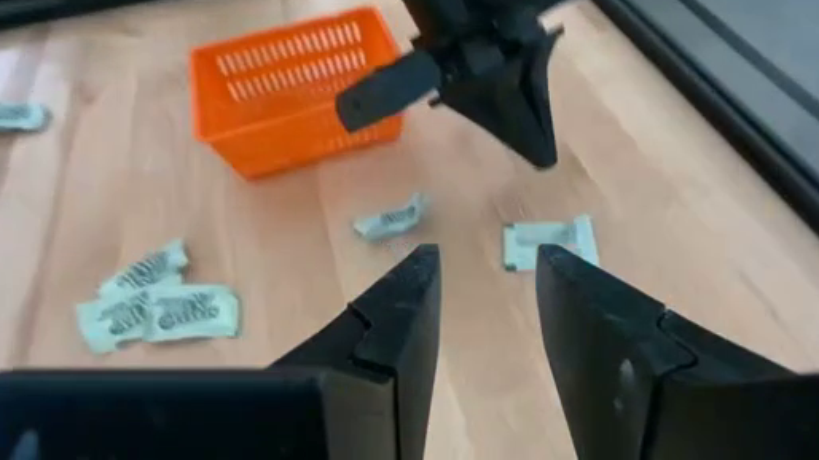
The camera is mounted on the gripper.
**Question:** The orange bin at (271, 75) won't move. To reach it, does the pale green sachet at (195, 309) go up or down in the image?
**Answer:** up

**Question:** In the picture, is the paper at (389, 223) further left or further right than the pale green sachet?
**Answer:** right

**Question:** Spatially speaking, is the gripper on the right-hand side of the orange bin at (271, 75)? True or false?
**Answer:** True.

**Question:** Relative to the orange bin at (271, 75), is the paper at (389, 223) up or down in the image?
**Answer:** down

